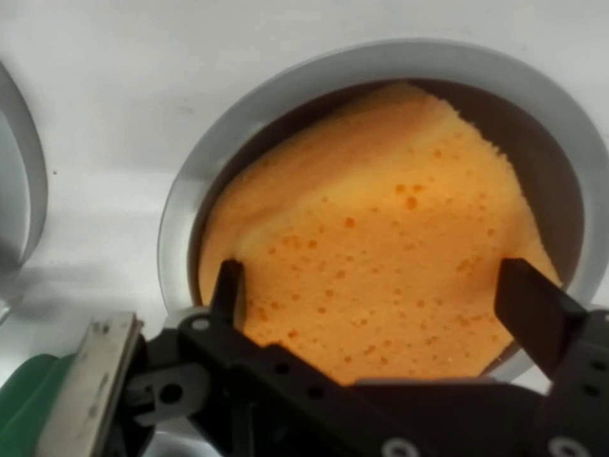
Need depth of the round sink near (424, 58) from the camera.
13.9 centimeters
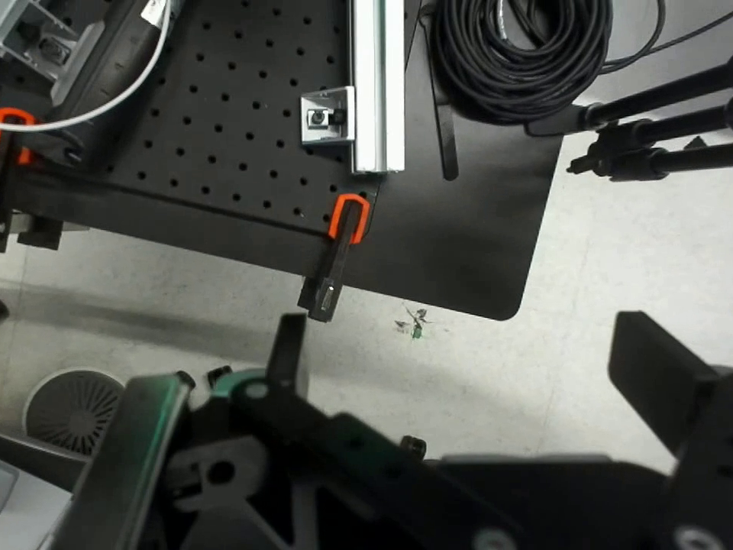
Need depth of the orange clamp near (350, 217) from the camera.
46.0 centimeters
